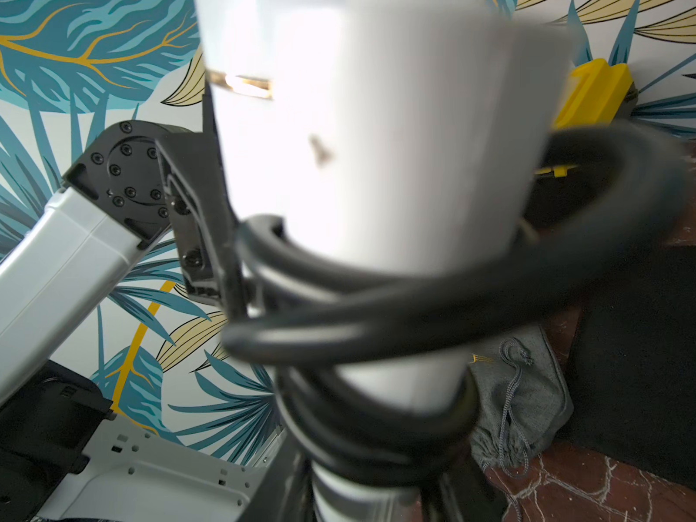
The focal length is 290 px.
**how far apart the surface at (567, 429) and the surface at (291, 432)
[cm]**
37.7

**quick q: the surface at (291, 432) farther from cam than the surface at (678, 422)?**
Nope.

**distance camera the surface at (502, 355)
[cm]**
34.9

